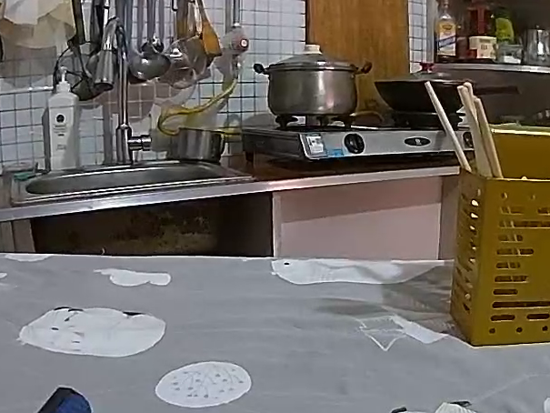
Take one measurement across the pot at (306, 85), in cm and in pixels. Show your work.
Physical size ≈ 16.4 cm
Edges: (313, 54), (313, 116)
Size in the image = 116 - 54 = 62 px
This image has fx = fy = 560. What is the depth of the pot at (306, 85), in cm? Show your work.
Depth = focal length × physical size / size in the image = 560 × 16.4 / 62 = 148.1 cm
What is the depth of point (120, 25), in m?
1.413
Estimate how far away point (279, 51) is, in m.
1.757
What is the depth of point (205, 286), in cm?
52.5
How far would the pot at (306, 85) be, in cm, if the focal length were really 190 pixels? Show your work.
Depth = focal length × physical size / size in the image = 190 × 16.4 / 62 = 50.3 cm
